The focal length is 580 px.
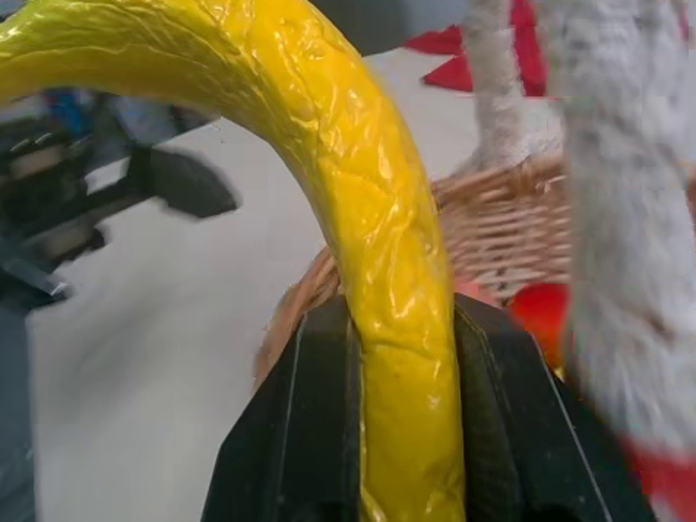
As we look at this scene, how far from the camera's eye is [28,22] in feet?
0.334

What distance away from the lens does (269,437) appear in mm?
62

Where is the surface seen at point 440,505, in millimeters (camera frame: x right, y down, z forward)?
(11, 28, 67)

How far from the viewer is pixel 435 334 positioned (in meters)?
0.074

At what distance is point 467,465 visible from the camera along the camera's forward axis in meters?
0.069

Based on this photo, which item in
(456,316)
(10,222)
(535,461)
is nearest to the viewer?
(535,461)

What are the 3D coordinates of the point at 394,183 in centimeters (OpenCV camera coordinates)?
(0.6, -1.1, 8.1)

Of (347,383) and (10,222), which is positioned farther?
(10,222)

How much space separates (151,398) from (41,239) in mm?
154

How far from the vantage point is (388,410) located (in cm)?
7.0

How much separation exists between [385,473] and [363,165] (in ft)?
0.134

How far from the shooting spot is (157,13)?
0.300ft

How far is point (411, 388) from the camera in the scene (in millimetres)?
70

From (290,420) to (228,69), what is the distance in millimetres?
57

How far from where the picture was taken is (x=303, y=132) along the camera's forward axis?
85mm

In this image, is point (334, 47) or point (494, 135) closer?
point (334, 47)

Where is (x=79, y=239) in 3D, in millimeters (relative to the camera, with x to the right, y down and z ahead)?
(-106, -9, 229)

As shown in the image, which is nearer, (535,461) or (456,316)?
(535,461)

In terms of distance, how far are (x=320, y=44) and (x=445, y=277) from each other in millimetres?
40

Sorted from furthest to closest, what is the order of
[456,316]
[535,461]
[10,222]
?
[10,222] → [456,316] → [535,461]

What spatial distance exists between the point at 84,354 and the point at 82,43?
1.091 feet

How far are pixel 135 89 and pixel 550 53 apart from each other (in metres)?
0.073

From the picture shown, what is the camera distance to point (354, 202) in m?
0.080
